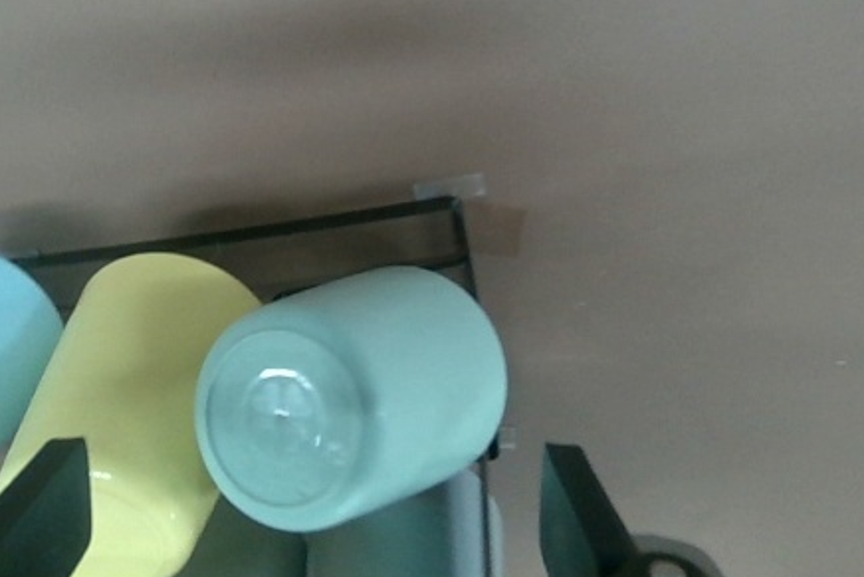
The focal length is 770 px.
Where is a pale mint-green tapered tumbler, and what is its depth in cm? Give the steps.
Position in the image: (349, 395)
Endpoints: (307, 291), (392, 500)
Size in the image = √((392 − 307)² + (500 − 291)²) = 226 px
True size ≈ 6.0 cm
Distance = focal length × true size / size in the image = 770 × 6.0 / 226 = 20.4 cm
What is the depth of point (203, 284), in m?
0.256
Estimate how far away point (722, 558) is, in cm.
38.6
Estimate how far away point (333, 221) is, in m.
0.339
